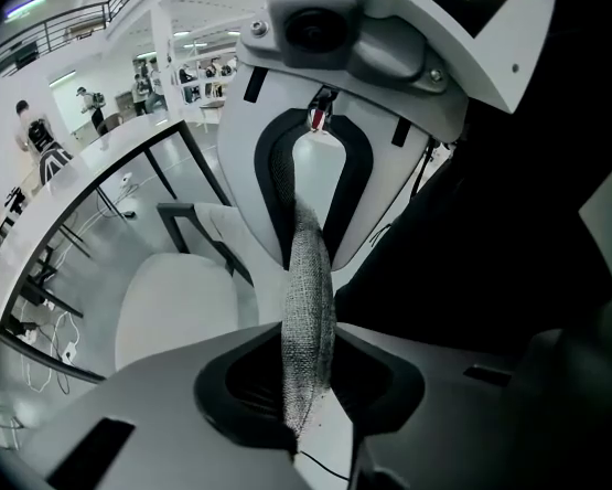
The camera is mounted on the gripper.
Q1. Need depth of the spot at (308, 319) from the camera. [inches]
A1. approx. 3 in

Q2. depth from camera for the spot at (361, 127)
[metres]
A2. approx. 0.08 m

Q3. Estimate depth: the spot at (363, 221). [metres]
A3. approx. 0.11 m

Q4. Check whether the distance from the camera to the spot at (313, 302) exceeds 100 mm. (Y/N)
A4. N

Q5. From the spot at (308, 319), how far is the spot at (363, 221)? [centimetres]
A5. approx. 7 cm

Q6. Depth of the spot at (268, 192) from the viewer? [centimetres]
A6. approx. 10 cm

